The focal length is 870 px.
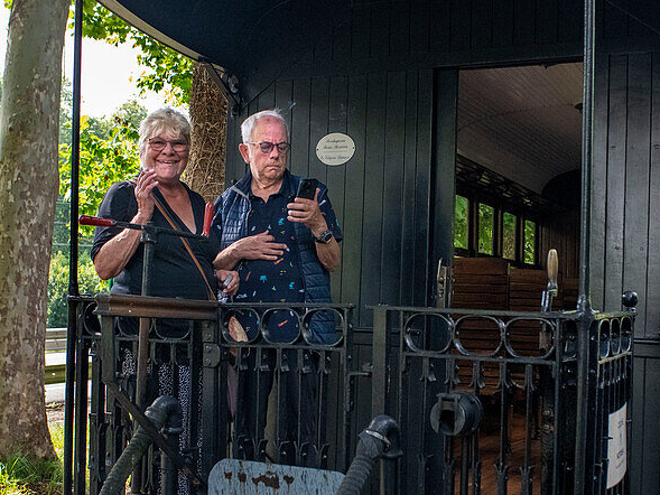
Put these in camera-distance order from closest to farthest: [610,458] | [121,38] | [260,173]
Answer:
1. [610,458]
2. [260,173]
3. [121,38]

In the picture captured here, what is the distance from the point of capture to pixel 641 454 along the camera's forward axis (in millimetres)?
4385

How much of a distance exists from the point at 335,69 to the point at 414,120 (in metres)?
0.63

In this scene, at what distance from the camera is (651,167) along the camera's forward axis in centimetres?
450

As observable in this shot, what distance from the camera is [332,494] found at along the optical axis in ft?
9.53

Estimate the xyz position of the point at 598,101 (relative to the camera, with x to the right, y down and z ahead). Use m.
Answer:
(1.45, -0.79, 4.70)

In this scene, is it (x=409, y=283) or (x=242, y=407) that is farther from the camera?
(x=409, y=283)

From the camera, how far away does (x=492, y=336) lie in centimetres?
815

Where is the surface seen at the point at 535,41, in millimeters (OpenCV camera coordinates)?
(1106, -1107, 4723)

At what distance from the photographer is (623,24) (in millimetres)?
4604

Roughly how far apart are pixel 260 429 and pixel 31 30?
5809mm

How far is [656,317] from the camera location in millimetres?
4400

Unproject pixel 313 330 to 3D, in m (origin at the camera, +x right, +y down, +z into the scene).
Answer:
(-0.07, 0.35, 3.65)

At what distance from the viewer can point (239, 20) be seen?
213 inches

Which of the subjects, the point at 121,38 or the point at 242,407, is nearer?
the point at 242,407

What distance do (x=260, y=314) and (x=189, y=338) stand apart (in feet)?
1.08

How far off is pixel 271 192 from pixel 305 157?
1585 millimetres

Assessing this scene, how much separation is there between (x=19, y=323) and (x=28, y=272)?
17.7 inches

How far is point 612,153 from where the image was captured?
4.61 meters

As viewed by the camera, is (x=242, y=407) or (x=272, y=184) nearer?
(x=242, y=407)

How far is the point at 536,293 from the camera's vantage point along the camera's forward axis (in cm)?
917

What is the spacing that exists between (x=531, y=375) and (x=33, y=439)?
19.3ft

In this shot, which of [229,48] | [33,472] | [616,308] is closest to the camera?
[616,308]
